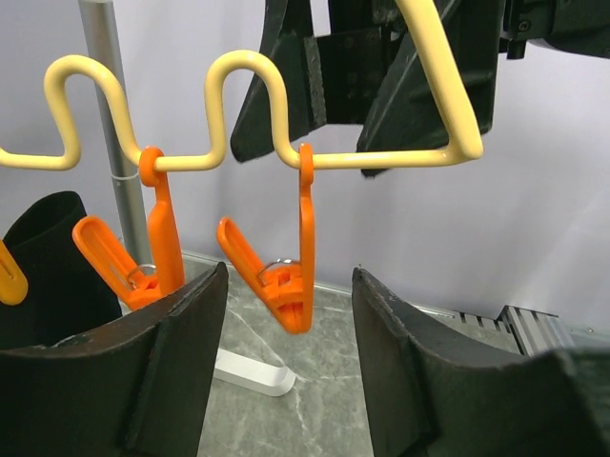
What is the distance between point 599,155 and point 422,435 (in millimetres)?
611

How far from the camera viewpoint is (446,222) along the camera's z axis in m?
0.60

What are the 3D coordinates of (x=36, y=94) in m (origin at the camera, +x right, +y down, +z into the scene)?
(-0.326, -0.167, 0.451)

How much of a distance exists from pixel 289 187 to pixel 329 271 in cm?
17.5

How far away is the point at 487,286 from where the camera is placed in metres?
0.65

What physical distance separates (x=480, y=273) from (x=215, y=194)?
47.6 cm

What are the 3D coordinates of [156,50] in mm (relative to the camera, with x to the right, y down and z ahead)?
(-215, -264, 542)

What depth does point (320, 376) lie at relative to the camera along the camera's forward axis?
483mm

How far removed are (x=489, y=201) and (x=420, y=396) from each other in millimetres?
579

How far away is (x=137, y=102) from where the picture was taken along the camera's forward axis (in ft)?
1.92

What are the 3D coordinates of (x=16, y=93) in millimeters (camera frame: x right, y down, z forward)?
(-333, -159, 428)

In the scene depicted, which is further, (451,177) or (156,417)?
(451,177)

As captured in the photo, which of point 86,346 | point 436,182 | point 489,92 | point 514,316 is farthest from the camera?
point 514,316

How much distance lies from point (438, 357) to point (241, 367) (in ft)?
1.41

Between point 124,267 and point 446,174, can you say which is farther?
point 446,174

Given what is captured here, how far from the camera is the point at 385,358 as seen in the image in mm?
89

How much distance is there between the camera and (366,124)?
5.34 inches

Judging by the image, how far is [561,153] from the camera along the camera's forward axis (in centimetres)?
52.0

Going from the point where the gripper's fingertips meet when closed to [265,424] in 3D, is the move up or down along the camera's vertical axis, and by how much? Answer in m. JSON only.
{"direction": "down", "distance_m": 0.201}

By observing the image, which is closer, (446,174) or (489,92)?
(489,92)

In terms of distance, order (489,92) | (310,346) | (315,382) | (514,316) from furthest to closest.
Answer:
1. (514,316)
2. (310,346)
3. (315,382)
4. (489,92)

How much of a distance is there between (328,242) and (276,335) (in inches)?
7.67

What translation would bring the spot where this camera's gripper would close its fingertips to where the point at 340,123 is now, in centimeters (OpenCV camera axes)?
(2.8, -8.2, 7.5)

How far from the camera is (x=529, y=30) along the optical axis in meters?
0.21

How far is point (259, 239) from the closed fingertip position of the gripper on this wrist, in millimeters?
531

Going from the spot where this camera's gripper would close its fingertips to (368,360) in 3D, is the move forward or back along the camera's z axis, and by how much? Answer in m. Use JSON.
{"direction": "back", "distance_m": 0.037}

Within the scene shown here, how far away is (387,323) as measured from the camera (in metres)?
0.09
